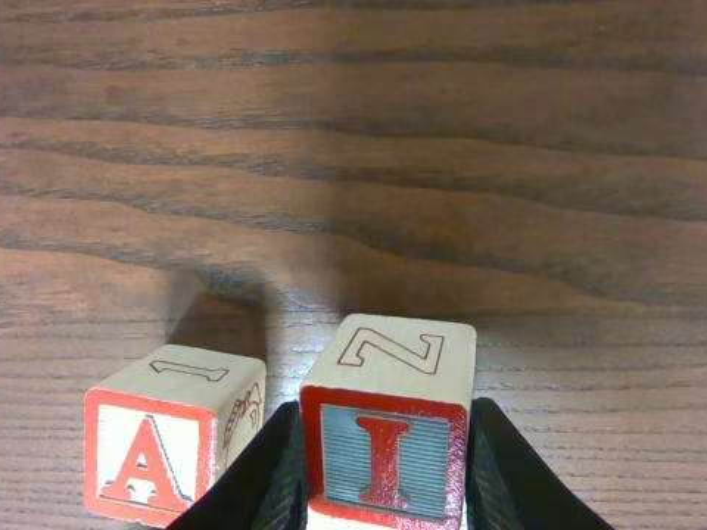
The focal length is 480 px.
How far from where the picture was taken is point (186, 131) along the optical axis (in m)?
0.123

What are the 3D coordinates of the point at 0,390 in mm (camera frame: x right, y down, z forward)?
(-103, 37, 144)

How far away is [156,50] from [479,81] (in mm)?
80

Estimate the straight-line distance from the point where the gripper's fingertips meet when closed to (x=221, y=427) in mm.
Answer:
33

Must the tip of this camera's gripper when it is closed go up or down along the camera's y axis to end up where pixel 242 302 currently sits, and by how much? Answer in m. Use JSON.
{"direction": "up", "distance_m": 0.025}

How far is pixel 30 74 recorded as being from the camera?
0.419 ft

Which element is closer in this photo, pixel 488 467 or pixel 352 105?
pixel 488 467

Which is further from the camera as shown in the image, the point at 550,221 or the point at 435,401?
the point at 550,221

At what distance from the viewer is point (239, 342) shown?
0.129 meters

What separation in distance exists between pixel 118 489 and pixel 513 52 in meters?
0.131

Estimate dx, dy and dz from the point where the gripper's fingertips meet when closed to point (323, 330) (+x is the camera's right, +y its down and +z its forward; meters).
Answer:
(-0.013, -0.017, 0.030)

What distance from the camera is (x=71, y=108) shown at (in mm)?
127

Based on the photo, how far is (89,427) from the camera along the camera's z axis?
0.105 metres

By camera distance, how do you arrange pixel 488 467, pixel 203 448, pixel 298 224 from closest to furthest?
pixel 488 467 → pixel 203 448 → pixel 298 224

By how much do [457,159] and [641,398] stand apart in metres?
0.074

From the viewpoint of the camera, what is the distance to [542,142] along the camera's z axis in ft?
0.357

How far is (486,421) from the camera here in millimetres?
78

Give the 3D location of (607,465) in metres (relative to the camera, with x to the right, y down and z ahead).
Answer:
(0.065, 0.051, 0.117)

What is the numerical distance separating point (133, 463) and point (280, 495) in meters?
0.048

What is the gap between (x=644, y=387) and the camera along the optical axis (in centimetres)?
11.3

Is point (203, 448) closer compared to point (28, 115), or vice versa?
point (203, 448)

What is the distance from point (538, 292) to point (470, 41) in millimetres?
61

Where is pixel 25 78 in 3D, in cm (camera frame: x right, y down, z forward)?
(-8.5, -4.9, 12.8)

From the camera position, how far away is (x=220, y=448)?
0.103 meters

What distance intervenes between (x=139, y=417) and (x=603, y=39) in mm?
130

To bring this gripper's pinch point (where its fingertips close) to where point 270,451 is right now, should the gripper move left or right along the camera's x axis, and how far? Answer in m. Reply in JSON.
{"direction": "left", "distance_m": 0.018}

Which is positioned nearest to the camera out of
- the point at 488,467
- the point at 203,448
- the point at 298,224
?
the point at 488,467
